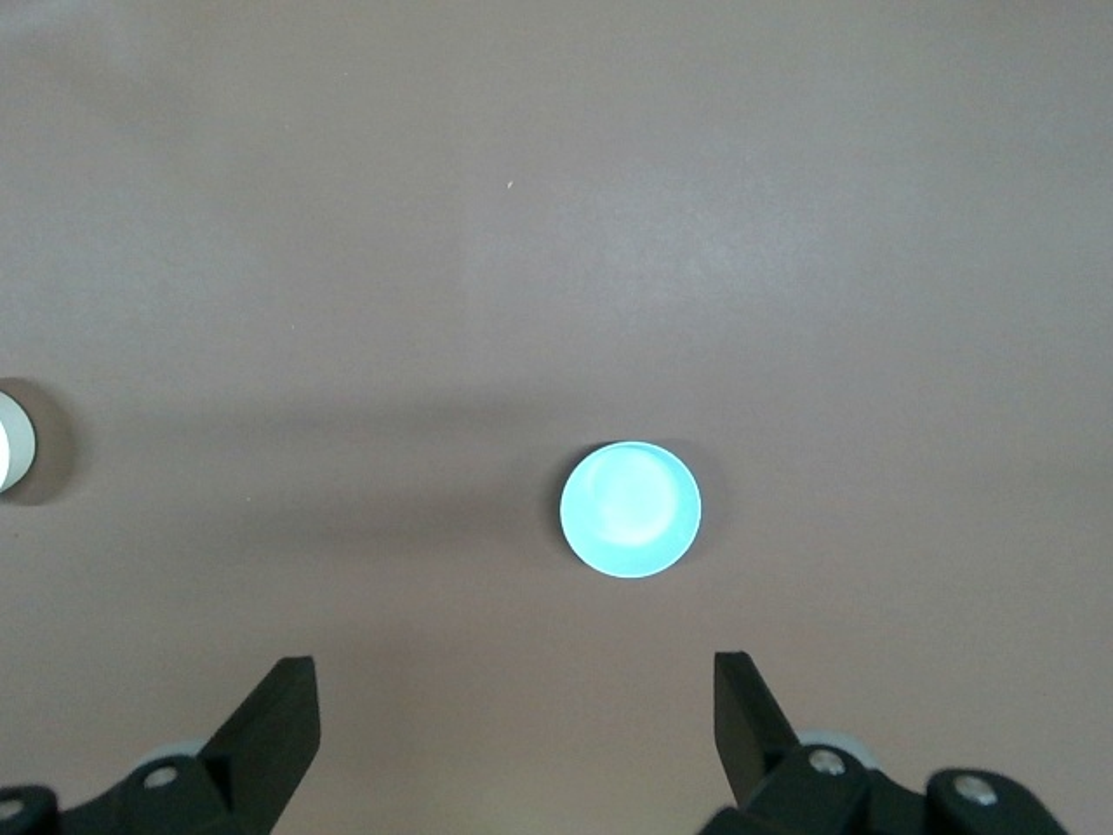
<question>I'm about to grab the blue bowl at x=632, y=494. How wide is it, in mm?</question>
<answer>122 millimetres</answer>
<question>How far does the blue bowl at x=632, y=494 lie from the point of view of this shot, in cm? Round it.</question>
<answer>60 centimetres</answer>
